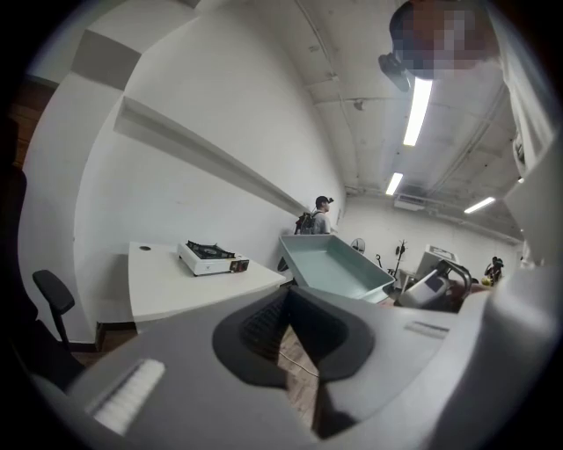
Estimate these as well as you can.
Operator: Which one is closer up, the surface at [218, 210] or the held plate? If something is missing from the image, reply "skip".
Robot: skip
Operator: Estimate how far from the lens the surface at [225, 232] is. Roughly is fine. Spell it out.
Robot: Four feet.
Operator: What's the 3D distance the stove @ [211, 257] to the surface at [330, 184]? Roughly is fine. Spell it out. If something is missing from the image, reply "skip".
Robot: Ten feet.
